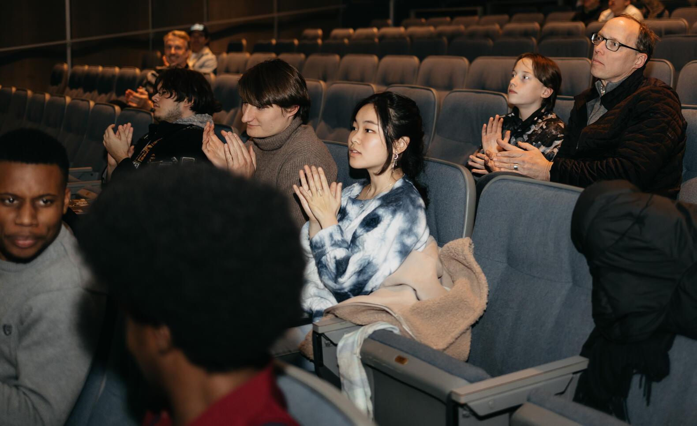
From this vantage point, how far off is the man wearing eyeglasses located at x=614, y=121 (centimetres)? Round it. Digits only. 348
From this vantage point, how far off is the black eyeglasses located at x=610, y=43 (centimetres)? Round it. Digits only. 359
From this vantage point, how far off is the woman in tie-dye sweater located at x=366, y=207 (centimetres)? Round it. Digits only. 304
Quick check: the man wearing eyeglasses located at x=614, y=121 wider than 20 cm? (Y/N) Y.
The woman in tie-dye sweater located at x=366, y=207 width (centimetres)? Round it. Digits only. 42
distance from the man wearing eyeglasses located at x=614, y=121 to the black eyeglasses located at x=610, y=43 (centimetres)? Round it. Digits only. 31
